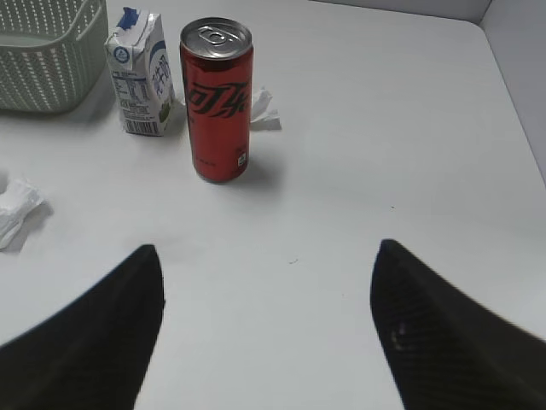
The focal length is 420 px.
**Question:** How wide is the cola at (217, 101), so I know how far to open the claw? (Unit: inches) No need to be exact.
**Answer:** 2

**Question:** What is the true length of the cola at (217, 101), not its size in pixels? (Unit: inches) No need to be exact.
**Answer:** 6

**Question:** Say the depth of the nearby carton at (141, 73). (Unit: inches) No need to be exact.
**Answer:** 15

